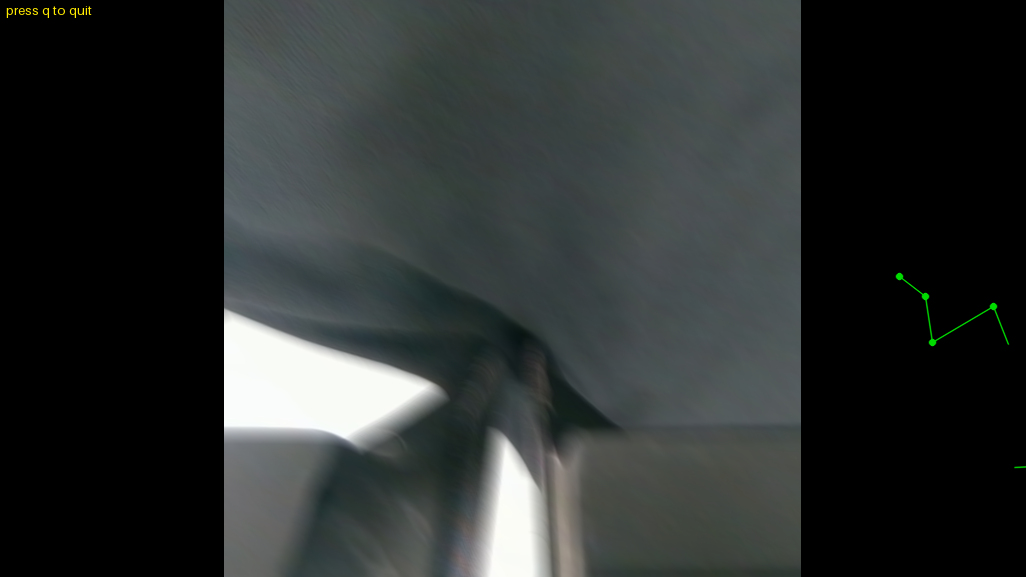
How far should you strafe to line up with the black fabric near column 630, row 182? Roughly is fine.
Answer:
right 32 mm
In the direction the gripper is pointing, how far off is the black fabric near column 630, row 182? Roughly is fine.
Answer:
around 20 mm
